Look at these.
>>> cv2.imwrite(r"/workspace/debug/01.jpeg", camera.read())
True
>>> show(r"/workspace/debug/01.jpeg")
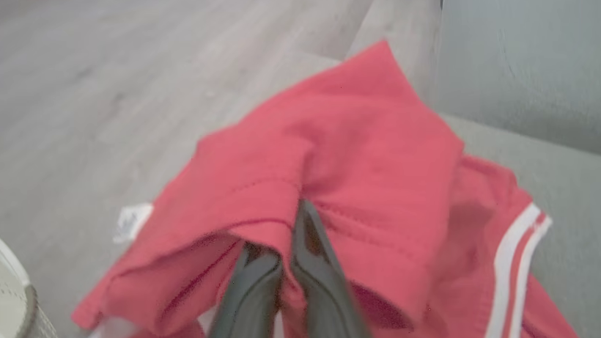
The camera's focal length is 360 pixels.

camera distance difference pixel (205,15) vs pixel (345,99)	1.169m
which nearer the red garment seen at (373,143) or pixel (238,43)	the red garment seen at (373,143)
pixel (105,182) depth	0.719m
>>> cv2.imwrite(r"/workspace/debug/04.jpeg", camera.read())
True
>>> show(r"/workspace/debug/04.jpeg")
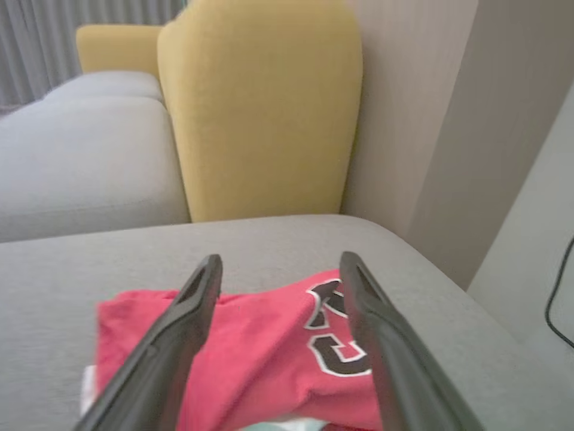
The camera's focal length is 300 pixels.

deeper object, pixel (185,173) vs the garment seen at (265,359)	pixel (185,173)
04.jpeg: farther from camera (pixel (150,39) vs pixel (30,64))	pixel (30,64)
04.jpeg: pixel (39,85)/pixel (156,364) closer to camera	pixel (156,364)
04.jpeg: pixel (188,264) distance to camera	0.311m
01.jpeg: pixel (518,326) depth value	0.145m
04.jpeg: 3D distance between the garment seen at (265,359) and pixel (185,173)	0.468m
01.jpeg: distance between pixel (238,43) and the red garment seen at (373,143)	1.138m
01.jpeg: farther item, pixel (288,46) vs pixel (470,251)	pixel (288,46)
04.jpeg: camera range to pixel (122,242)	0.344m
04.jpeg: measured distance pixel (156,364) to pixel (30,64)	3.967m
